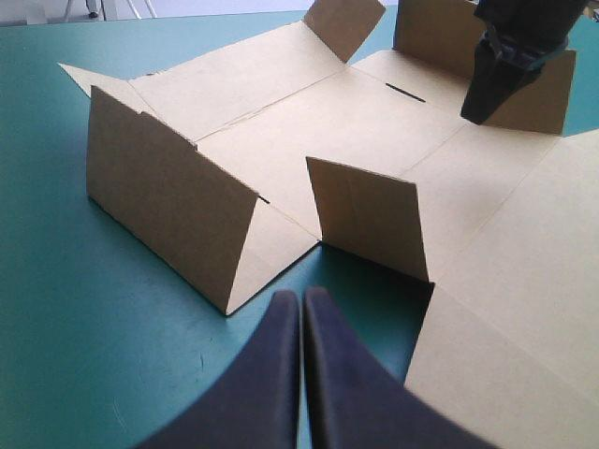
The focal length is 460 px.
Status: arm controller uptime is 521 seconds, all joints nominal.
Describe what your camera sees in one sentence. A partly unfolded brown cardboard box with raised flaps lies on a teal surface, with dark gripper fingers at the bottom of the view and another black object reaching in at the upper right.
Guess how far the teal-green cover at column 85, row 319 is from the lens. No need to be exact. About 31 cm.
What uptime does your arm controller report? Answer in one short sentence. The arm controller reports an uptime of 521 seconds.
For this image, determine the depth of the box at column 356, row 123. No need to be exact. About 52 cm.
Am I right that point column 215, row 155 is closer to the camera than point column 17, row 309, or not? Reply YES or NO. NO.
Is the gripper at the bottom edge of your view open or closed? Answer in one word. Closed
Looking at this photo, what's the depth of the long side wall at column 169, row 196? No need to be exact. About 33 cm.
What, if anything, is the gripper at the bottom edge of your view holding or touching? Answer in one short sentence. It does not appear to be holding or touching anything.
